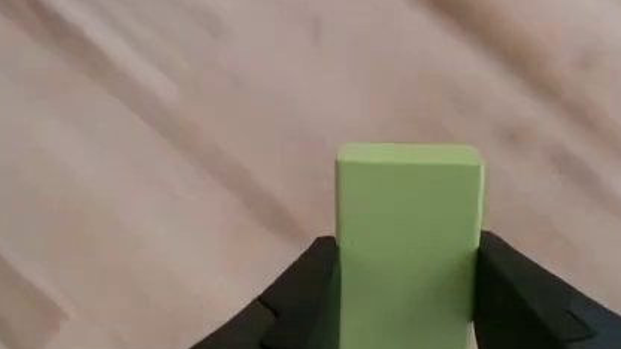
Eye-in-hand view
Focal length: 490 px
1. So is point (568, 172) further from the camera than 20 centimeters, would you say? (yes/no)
No
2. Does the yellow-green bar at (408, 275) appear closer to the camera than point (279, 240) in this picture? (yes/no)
Yes
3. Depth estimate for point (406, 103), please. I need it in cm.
17.0
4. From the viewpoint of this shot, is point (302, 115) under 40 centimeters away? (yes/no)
Yes
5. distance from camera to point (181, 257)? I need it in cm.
19.1
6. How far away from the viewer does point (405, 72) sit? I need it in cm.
16.9
